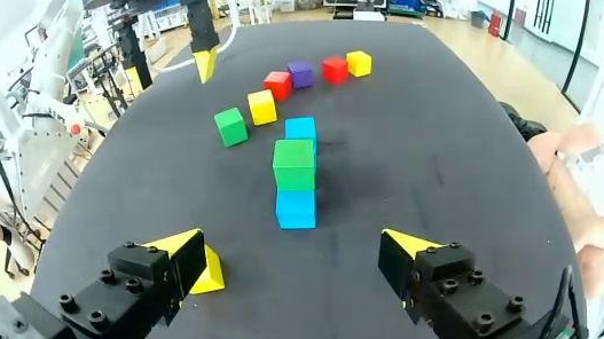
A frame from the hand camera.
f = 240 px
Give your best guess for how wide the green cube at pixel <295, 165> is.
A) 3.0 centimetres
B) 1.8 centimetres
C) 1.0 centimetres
A) 3.0 centimetres
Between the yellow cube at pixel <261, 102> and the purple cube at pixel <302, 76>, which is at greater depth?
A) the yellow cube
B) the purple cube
B) the purple cube
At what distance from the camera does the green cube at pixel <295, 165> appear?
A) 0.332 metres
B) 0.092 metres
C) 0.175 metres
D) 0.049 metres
C) 0.175 metres
